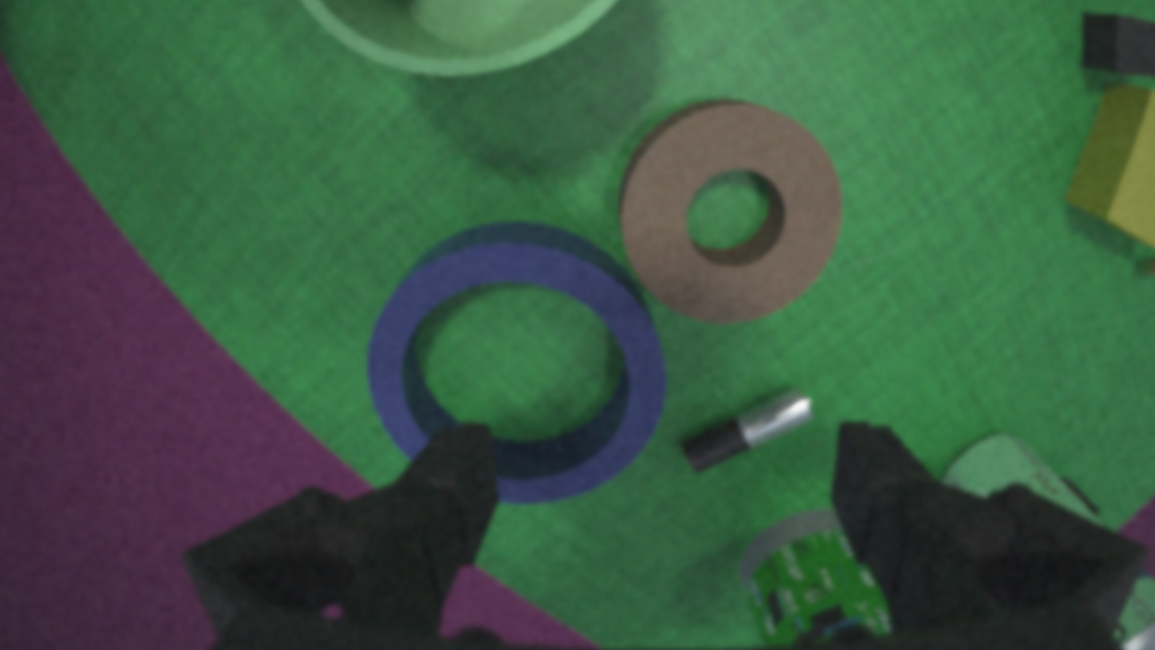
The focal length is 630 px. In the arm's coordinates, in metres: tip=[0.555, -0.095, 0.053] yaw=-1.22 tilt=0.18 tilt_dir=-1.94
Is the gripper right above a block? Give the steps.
Block: at (1137, 165)
Where the gripper would land: (626, 295)
Offset right in the picture ≈ 0.202 m
Offset up in the picture ≈ 0.042 m
Picture right, in the arm's axes = (cos(yaw), sin(yaw)) = (cos(-1.22), sin(-1.22)) = (0.344, -0.939)
Picture up, in the arm's axes = (-sin(yaw), cos(yaw)) = (0.939, 0.344)
Move = offset right × picture right + offset up × picture up = 0.202 × (0.344, -0.939) + 0.042 × (0.939, 0.344) = (0.109, -0.175) m
Target = tip + move = (0.555, -0.095) + (0.109, -0.175) = (0.664, -0.270) m
Length of the move = √(0.109² + (-0.175)²) = 0.206 m
Lined up (within 0.02 m)? 0.206 ≥ 0.02, so no
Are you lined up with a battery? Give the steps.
Battery: at (746, 430)
Where the gripper would land: (626, 295)
Offset right in the picture ≈ 0.044 m
Offset up in the picture ≈ -0.063 m
Picture right, in the arm's axes = (cos(yaw), sin(yaw)) = (cos(-1.22), sin(-1.22)) = (0.344, -0.939)
Picture up, in the arm's axes = (-sin(yaw), cos(yaw)) = (0.939, 0.344)
Move = offset right × picture right + offset up × picture up = 0.044 × (0.344, -0.939) + (-0.063) × (0.939, 0.344) = (-0.044, -0.063) m
Target = tip + move = (0.555, -0.095) + (-0.044, -0.063) = (0.511, -0.158) m
Length of the move = √((-0.044)² + (-0.063)²) = 0.077 m
Lined up (within 0.02 m)? 0.077 ≥ 0.02, so no
